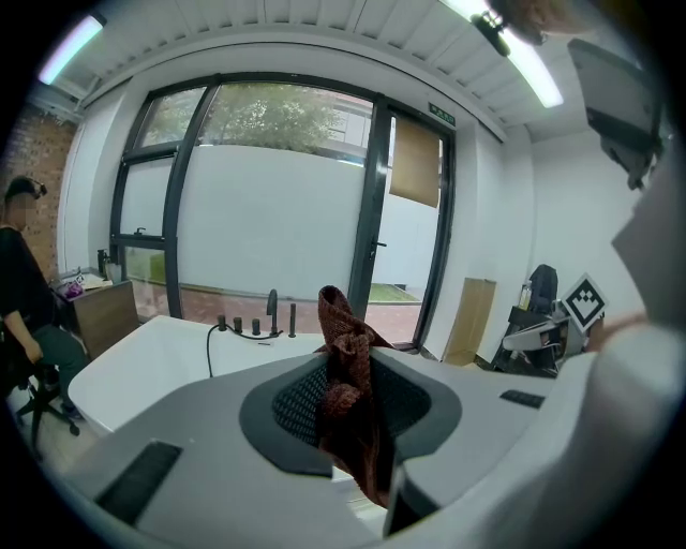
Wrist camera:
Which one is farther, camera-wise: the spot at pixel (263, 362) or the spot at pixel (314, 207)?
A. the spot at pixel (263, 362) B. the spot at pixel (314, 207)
B. the spot at pixel (314, 207)
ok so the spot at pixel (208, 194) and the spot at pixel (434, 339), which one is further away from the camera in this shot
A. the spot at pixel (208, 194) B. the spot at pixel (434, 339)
B. the spot at pixel (434, 339)
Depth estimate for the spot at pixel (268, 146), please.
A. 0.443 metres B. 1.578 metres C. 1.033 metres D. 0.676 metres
C. 1.033 metres
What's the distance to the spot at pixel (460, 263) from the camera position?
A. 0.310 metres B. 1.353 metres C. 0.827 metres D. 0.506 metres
B. 1.353 metres
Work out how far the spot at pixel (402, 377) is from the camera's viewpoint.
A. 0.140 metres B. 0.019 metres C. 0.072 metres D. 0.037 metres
C. 0.072 metres
